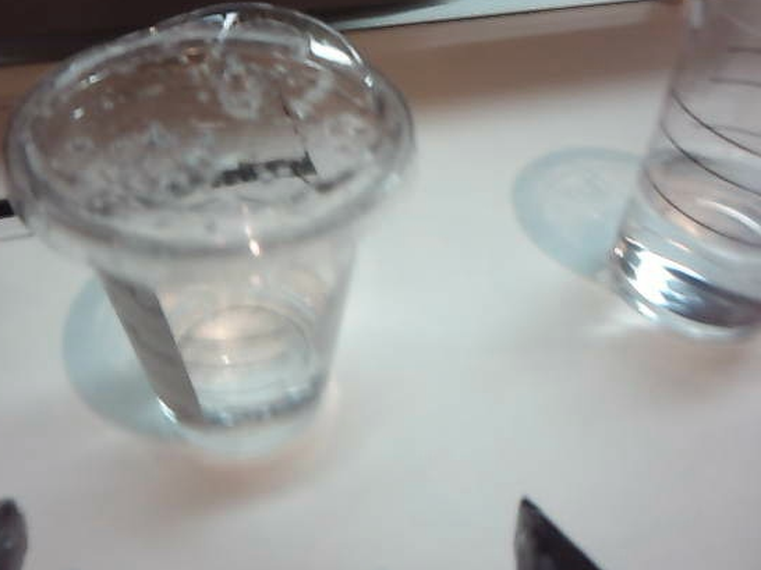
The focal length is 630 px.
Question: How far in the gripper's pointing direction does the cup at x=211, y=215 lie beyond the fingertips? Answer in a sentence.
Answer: Measured along the approach axis, the fingertips are short of the cup at x=211, y=215 by 63 mm.

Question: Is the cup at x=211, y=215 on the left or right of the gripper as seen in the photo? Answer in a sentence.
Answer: Horizontally, the cup at x=211, y=215 is offset from the gripper to the left.

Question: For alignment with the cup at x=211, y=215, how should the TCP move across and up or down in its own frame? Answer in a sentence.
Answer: The alignment correction needed for the cup at x=211, y=215 in the end effector's frame is 17 mm left and 23 mm up.

